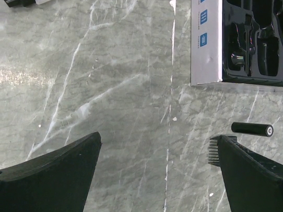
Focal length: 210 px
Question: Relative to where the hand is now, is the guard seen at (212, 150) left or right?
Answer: right

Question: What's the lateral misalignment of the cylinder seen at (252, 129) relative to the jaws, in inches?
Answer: 5 in right

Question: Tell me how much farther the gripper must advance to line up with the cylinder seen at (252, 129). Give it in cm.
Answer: 10 cm

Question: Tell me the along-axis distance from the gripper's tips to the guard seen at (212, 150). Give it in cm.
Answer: 8 cm

